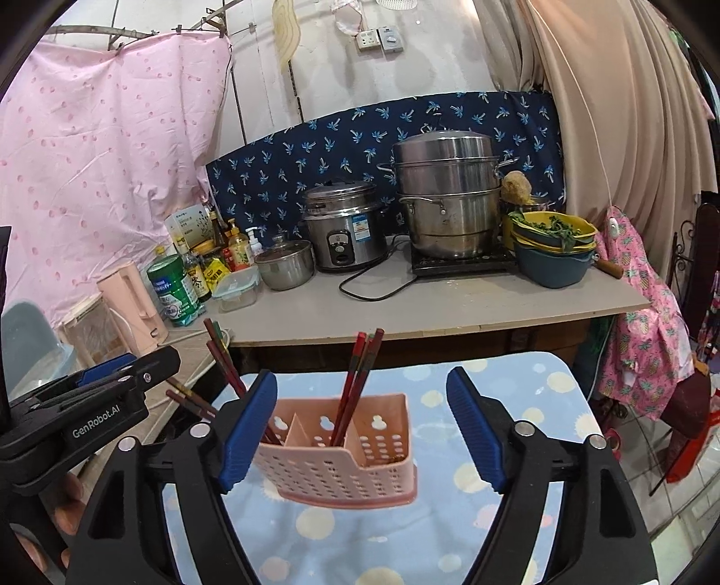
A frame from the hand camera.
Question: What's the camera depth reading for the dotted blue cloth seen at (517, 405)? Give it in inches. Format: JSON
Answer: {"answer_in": 13.9}

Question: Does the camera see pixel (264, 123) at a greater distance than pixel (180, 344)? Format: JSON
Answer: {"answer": true}

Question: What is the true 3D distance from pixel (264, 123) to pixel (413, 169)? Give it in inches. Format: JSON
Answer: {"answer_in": 31.1}

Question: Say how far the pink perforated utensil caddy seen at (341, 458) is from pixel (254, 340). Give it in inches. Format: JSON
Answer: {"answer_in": 17.8}

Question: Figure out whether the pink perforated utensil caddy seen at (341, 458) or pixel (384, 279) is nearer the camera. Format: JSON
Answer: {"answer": "pink perforated utensil caddy seen at (341, 458)"}

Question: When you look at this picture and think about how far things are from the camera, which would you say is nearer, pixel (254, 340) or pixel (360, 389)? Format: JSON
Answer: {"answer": "pixel (360, 389)"}

